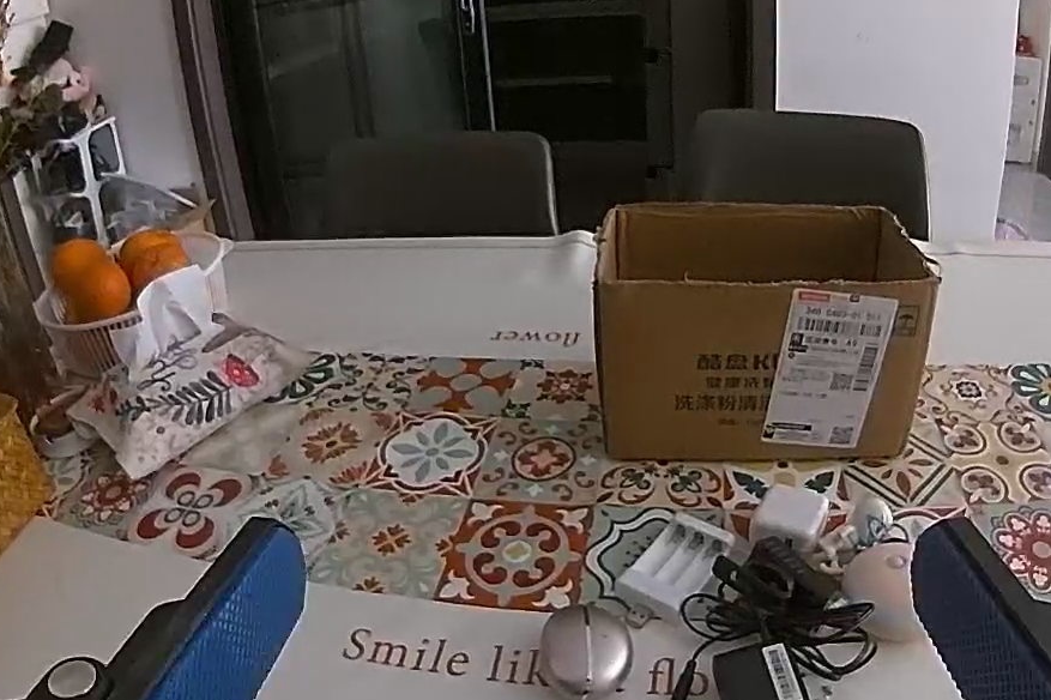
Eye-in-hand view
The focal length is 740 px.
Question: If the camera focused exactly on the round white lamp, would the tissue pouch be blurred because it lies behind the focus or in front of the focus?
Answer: behind the focus

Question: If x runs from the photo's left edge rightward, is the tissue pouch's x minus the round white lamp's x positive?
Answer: no

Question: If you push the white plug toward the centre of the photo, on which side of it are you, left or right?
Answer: right

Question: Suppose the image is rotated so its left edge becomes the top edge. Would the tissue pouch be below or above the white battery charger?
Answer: above

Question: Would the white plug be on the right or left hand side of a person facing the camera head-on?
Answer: left

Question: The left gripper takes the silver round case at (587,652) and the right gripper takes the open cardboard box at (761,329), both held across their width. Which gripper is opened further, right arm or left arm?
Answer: right arm

